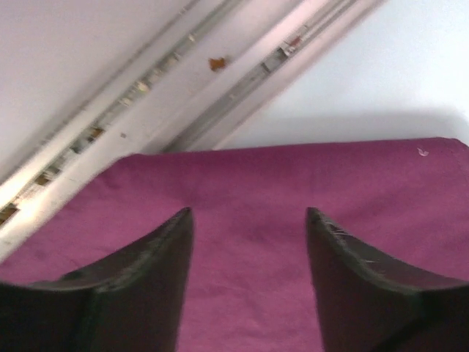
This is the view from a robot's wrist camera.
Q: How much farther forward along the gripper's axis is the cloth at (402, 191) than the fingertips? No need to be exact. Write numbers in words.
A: Two centimetres
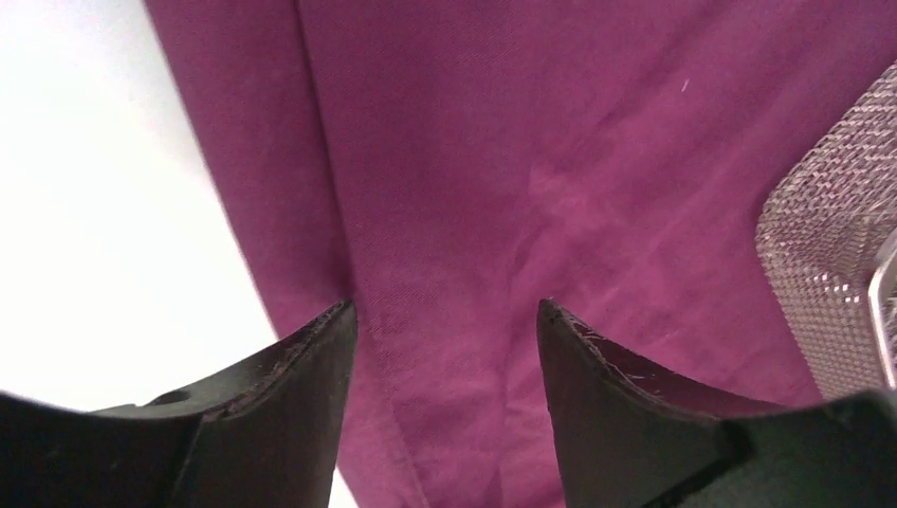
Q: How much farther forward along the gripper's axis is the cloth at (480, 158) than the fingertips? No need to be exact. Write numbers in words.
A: Six centimetres
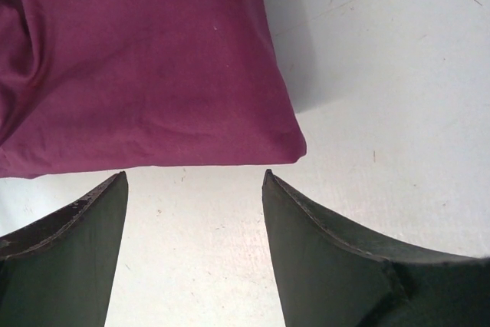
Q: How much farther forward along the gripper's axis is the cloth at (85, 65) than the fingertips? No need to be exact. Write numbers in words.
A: Eighteen centimetres
